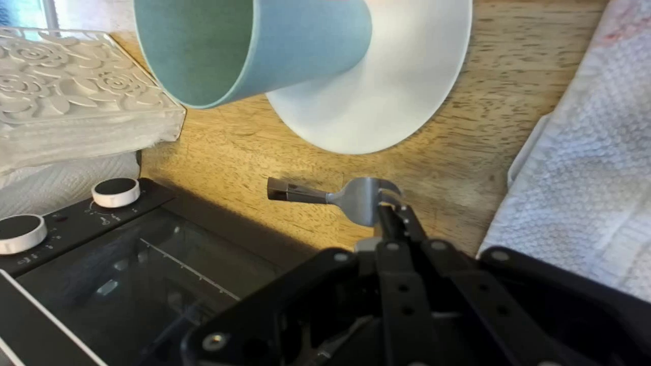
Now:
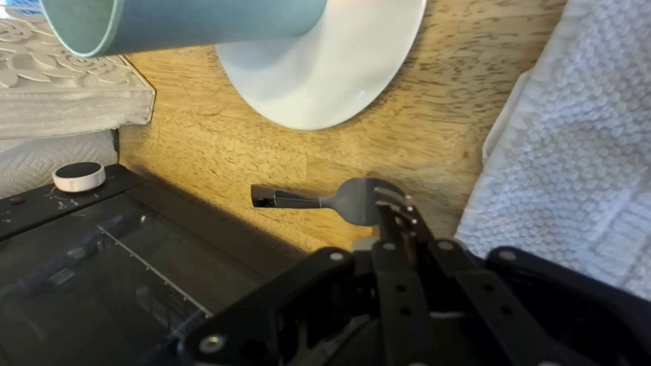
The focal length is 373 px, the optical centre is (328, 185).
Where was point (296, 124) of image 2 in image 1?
[338, 149]
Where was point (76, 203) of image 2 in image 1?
[118, 218]
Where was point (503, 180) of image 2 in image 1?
[525, 200]
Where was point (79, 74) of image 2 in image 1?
[119, 97]
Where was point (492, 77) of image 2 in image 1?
[516, 116]
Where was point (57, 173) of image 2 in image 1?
[96, 189]
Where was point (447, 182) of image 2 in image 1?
[475, 200]
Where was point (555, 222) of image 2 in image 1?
[567, 234]
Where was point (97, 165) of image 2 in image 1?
[132, 181]
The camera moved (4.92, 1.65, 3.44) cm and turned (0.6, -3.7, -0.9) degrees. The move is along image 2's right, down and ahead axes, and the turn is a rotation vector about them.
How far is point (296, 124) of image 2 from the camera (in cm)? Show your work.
Match in image 1: (338, 149)
Lens distortion: small
Corrected for the turn = (338, 149) rotated by (-0.6, 3.7, 0.9) degrees = (363, 153)
Parallax in x = 363 - 296 = 67 px
Pixels from centre = 363 - 328 = 35 px
Depth = (focal length * move right - pixels from centre * move ahead) / parallax = (373 * 4.92 - 35 * 3.44) / 67 = (1835.16 - 120.4) / 67 = 1714.76 / 67 = 25.6 cm
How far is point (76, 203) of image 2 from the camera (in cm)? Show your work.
Match in image 1: (118, 218)
Lens distortion: small
Corrected for the turn = (118, 218) rotated by (-0.6, 3.7, 0.9) degrees = (148, 218)
Parallax in x = 148 - 76 = 72 px
Pixels from centre = 148 - 328 = -180 px
Depth = (focal length * move right - pixels from centre * move ahead) / parallax = (373 * 4.92 - (-180) * 3.44) / 72 = (1835.16 - (-619.2)) / 72 = 2454.36 / 72 = 34.1 cm
